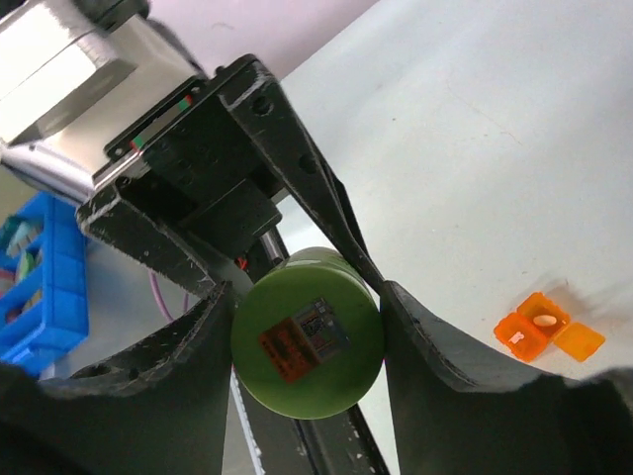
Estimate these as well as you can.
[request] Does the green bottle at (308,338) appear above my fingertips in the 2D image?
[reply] No
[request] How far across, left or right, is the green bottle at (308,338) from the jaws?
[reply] Left: 1 millimeter
